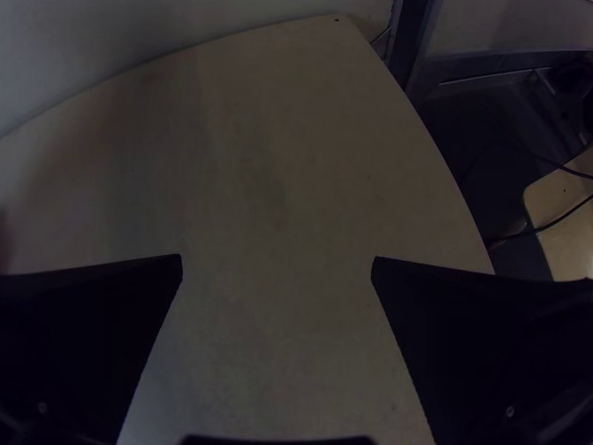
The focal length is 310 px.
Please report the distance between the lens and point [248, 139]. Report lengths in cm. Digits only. 32.1
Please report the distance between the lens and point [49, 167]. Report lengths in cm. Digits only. 31.9
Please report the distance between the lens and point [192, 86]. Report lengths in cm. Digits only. 35.0
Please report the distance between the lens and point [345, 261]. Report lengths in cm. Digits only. 28.0
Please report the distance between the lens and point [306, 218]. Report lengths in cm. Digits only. 29.3
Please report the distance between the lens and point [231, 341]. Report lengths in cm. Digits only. 25.8
